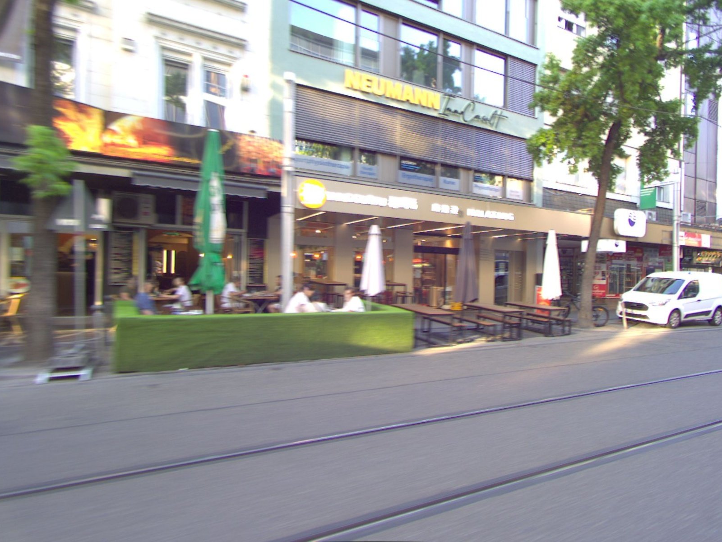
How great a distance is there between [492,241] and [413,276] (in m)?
3.56

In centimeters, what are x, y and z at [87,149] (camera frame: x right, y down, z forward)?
(-568, -242, 944)

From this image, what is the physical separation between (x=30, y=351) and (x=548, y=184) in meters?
18.8

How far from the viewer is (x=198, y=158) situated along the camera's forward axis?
1038cm

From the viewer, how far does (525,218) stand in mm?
14980

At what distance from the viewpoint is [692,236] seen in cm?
2012

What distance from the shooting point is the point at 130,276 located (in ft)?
34.8

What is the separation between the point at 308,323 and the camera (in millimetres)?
8276

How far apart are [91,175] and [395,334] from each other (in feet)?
24.7

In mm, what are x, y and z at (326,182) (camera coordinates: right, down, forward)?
(-879, -2213, 11579)

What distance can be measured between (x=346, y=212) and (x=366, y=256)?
503cm

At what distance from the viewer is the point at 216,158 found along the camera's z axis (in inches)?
349

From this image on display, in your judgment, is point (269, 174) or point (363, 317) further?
point (269, 174)

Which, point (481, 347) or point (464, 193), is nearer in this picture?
point (481, 347)

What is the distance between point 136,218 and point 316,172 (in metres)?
4.59

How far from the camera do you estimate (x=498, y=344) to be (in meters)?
9.89

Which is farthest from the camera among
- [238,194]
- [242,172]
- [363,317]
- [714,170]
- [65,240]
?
[714,170]

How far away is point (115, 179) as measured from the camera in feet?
35.6

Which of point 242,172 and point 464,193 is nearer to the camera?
point 242,172

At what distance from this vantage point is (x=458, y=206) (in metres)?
13.6

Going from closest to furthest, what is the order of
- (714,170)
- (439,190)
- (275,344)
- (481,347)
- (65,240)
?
(275,344) < (481,347) < (439,190) < (65,240) < (714,170)

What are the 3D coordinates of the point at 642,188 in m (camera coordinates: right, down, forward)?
(14.08, -3.97, 21.80)

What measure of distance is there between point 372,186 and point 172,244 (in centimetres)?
1845
